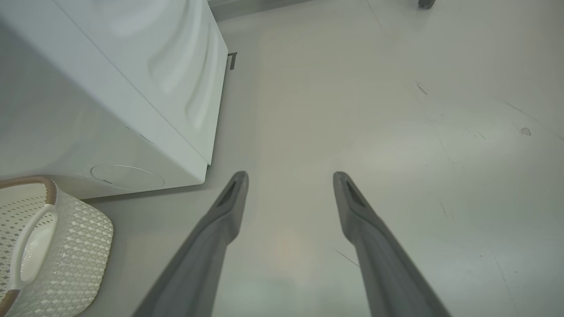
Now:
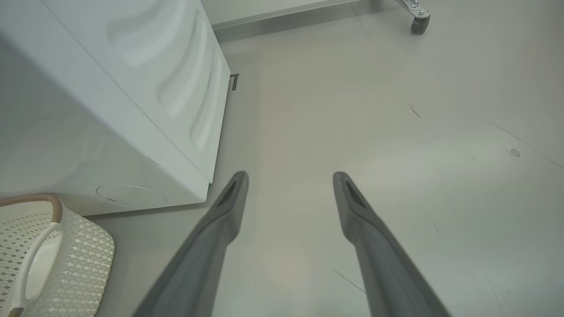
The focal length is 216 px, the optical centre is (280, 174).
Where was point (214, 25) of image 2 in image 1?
[210, 2]
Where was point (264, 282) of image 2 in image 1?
[265, 263]
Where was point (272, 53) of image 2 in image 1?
[271, 30]
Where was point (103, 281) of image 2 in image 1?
[103, 264]
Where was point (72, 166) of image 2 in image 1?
[63, 144]
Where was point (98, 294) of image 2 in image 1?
[97, 276]
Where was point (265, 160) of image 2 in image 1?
[266, 141]
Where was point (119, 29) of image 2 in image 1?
out of view
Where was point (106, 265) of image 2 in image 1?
[105, 247]
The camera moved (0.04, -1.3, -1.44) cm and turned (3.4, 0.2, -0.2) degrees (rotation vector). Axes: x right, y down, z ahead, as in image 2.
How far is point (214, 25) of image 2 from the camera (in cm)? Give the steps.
Same point in image 1: (210, 2)
Lens distortion: small
Corrected for the turn = (210, 2) rotated by (-3.4, -0.2, 0.2) degrees = (213, 22)
Shift in y = 22 − 25 = -3 px, too small to triangulate
Depth by eye ≈ 83.9 cm
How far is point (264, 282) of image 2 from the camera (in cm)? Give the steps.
Same point in image 1: (265, 263)
Lens distortion: small
Corrected for the turn = (265, 263) rotated by (-3.4, -0.2, 0.2) degrees = (263, 278)
Shift in y = 278 − 282 = -4 px, too small to triangulate
Depth by eye ≈ 36.7 cm
